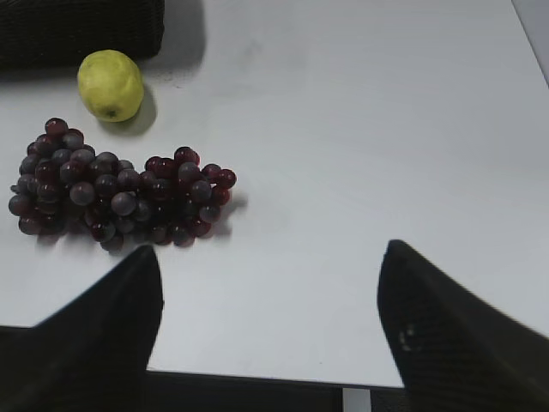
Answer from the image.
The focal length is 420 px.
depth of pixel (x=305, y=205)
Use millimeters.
416 mm, roughly.

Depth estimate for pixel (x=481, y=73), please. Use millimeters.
Depth: 501 mm.

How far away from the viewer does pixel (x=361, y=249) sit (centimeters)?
Maybe 38.2 cm.

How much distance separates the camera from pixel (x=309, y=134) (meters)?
About 0.467 m from the camera.

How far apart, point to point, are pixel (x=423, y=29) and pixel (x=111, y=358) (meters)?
About 0.584 m.

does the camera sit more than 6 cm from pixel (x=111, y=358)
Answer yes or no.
yes

